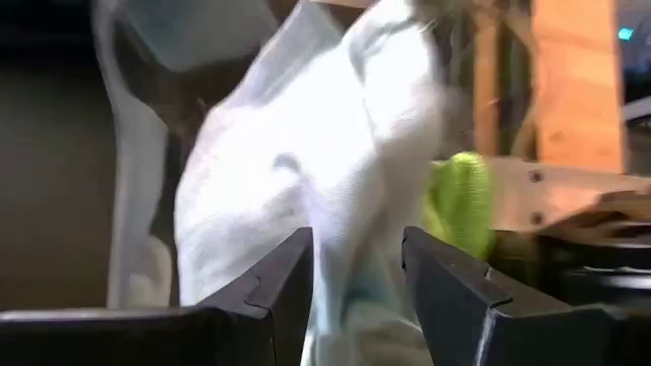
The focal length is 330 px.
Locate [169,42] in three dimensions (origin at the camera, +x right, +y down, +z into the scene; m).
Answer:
(-0.102, -0.089, 0.205)

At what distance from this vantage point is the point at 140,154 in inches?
7.69

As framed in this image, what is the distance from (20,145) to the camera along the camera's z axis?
0.183 metres

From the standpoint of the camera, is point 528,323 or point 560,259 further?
point 560,259

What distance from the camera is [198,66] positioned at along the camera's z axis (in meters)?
0.212

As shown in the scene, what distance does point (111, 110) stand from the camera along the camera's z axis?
0.647 ft

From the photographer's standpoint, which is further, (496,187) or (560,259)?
(496,187)

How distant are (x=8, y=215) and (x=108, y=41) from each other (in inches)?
4.37

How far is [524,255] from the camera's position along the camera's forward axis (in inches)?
6.69

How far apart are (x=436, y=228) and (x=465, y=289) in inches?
5.36

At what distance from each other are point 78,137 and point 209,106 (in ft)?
0.248

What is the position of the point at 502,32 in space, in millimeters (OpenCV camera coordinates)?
(143, -127, 273)

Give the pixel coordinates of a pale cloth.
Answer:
(305, 173)

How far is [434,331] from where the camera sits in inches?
3.21

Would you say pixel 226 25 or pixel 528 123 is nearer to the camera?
pixel 226 25

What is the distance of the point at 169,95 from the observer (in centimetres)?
20.7

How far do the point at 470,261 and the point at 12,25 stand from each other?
0.239m

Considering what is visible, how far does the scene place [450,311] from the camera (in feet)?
0.240
